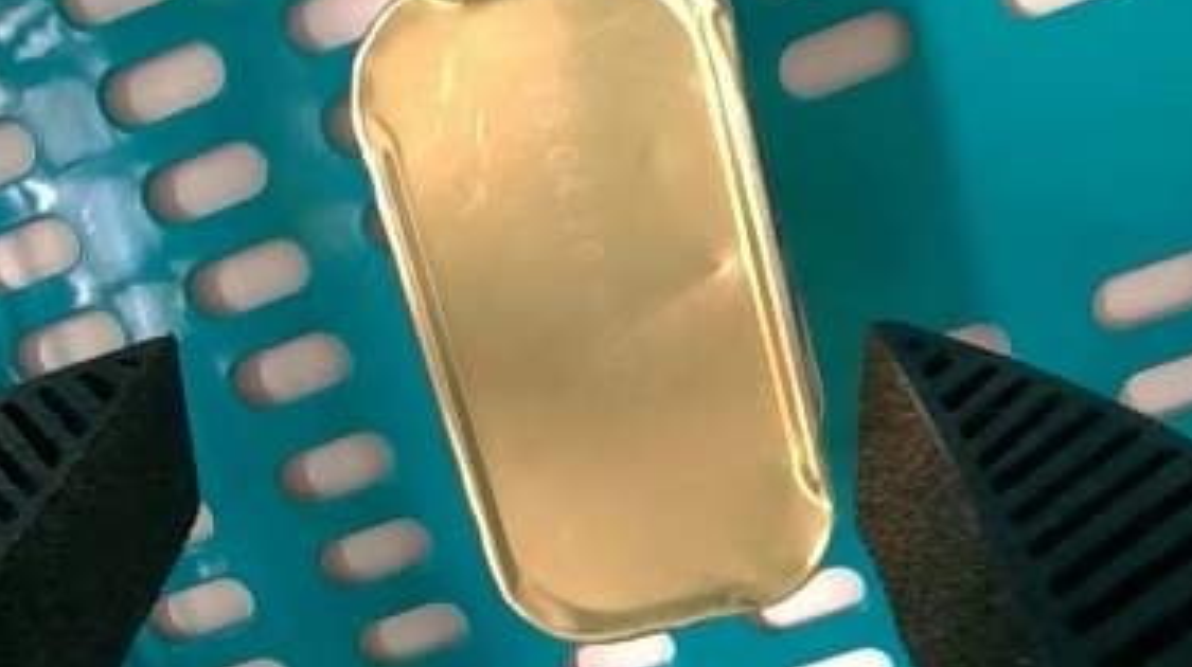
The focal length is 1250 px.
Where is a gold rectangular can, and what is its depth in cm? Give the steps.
Pixel: (589, 287)
Edge pixels: (416, 337), (778, 250)
Size in pixels = sqrt((778 - 416)^2 + (337 - 250)^2) = 372 px
True size ≈ 5.1 cm
Depth = focal length * true size / size in pixels = 1250 * 5.1 / 372 = 17.1 cm
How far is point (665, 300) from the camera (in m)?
0.17
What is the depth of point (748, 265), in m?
0.17
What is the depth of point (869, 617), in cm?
23.1
